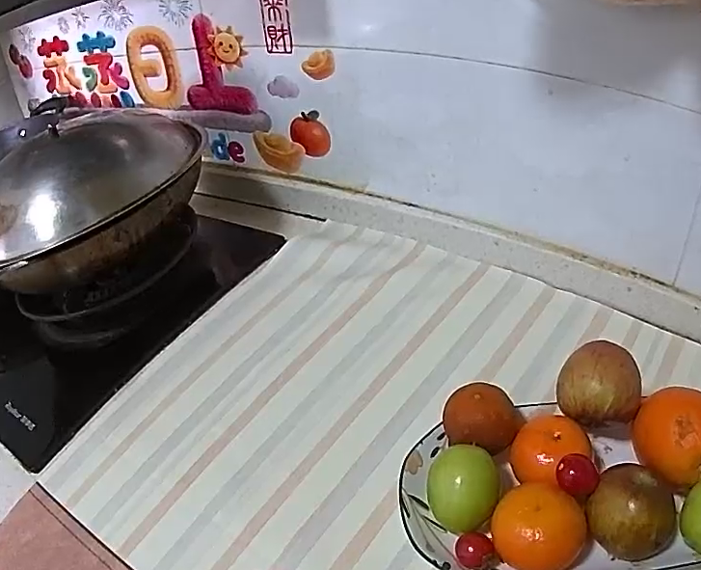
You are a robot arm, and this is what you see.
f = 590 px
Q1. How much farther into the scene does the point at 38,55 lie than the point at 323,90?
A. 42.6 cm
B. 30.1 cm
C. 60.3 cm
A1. B

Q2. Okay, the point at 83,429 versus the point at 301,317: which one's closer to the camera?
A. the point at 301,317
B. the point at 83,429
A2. B

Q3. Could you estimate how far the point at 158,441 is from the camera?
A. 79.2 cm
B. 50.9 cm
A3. B

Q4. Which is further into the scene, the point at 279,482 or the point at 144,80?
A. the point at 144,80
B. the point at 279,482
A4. A

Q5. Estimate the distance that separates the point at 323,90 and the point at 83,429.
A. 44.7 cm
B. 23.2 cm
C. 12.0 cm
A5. A

